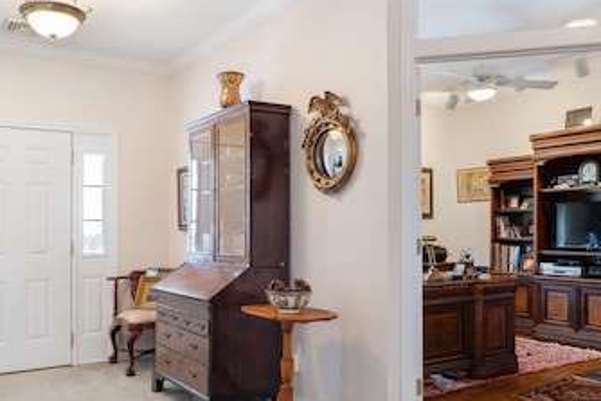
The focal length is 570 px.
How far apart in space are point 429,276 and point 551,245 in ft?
9.17

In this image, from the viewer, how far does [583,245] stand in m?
6.59

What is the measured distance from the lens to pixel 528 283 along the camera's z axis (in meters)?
6.76

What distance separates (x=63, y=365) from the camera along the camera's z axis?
4759mm

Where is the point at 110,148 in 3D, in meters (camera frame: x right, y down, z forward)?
(-1.78, -0.49, 5.16)

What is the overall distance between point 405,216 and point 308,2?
1625 millimetres

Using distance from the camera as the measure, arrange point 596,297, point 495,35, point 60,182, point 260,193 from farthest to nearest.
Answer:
point 596,297 > point 60,182 > point 260,193 > point 495,35

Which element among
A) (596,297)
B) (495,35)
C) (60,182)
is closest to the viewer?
(495,35)

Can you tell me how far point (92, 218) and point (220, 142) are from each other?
1.79m

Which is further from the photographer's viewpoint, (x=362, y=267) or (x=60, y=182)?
(x=60, y=182)

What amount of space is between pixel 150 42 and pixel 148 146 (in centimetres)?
101

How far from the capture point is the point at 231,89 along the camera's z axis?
4128 mm

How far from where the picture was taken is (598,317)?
20.1ft

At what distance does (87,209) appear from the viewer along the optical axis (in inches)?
197

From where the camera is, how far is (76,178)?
16.2 ft

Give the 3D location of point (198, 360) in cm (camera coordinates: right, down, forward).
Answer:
(-66, 103, 358)

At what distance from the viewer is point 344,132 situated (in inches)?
135

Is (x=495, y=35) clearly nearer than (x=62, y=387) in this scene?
Yes

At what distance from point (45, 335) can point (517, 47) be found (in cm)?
416

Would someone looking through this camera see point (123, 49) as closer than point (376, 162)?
No

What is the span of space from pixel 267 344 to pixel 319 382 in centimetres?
41

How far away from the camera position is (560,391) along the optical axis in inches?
177

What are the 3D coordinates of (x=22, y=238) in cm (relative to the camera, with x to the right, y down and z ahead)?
(-239, 32, 462)
